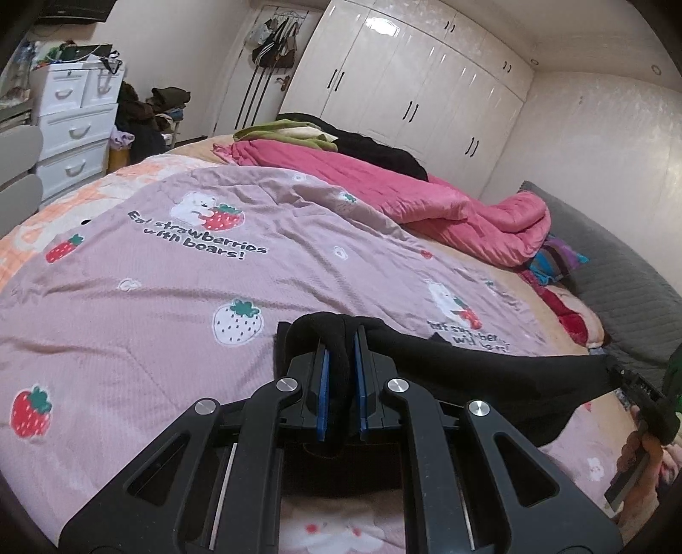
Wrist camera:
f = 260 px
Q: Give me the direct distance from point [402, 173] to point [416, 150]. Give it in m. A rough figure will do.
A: I get 1.71m.
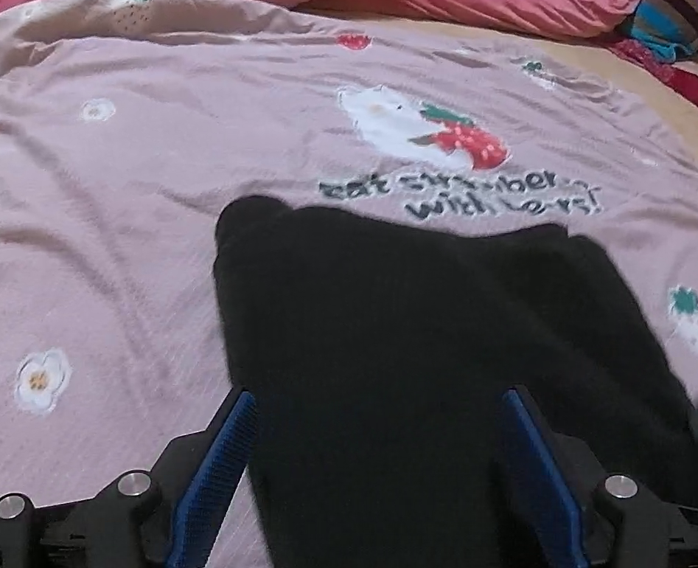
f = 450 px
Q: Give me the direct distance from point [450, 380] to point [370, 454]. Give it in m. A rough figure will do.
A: I get 0.04m.
